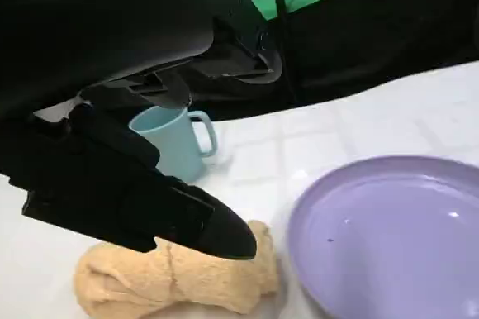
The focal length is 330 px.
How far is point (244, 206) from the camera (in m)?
0.379
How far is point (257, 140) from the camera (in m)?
0.494
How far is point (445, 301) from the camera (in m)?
0.225
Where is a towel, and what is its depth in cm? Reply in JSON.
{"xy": [173, 282], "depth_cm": 25.9}
